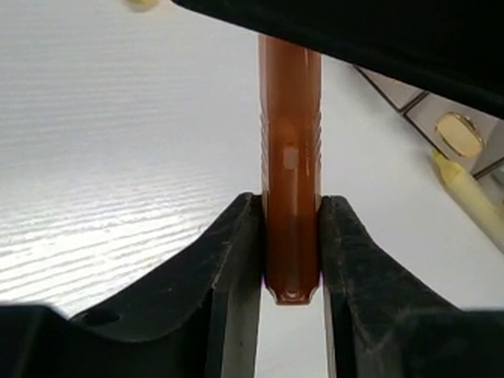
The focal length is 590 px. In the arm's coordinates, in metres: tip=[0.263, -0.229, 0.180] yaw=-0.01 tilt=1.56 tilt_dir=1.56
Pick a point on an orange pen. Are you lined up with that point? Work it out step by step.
Orange pen: at (288, 65)
Where the gripper would land if lowered straight down: (291, 206)
Offset right in the image: about -0.023 m
Offset up in the image: about 0.004 m
Image right, in the arm's axes = (cos(yaw), sin(yaw)) = (cos(-0.01), sin(-0.01)) = (1.000, -0.010)
Image up, in the arm's axes = (-sin(yaw), cos(yaw)) = (0.010, 1.000)
Move = offset right * image right + offset up * image up = -0.023 * (1.000, -0.010) + 0.004 * (0.010, 1.000) = (-0.023, 0.004) m
Target = tip + move = (0.263, -0.229) + (-0.023, 0.004) = (0.240, -0.225) m
Length of the move = sqrt((-0.023)^2 + 0.004^2) = 0.023 m
Lined up (within 0.02 m)? 0.023 >= 0.02, so no
